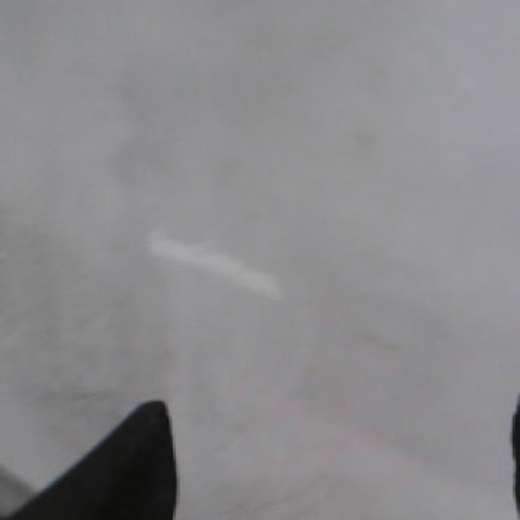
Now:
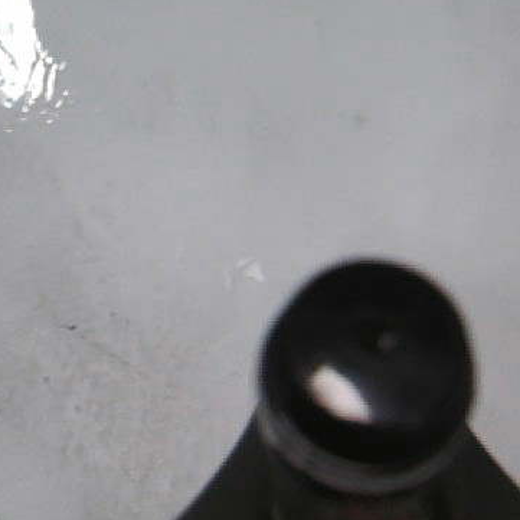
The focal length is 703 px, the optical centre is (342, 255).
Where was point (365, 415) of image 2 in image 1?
moved
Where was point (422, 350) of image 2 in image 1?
moved
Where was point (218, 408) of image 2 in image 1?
[72, 269]
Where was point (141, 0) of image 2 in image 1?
out of view
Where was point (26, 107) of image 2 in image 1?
out of view
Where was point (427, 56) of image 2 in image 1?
out of view
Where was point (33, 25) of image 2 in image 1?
out of view
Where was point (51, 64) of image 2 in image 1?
out of view
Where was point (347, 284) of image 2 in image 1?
moved
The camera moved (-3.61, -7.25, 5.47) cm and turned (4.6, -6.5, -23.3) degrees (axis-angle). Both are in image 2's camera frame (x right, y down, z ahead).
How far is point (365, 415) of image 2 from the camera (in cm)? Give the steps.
Same point in image 1: it moved, so can't triangulate
Estimated depth ≈ 7.0 cm
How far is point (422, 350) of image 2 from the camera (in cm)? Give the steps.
Same point in image 1: it moved, so can't triangulate
Estimated depth ≈ 6.8 cm
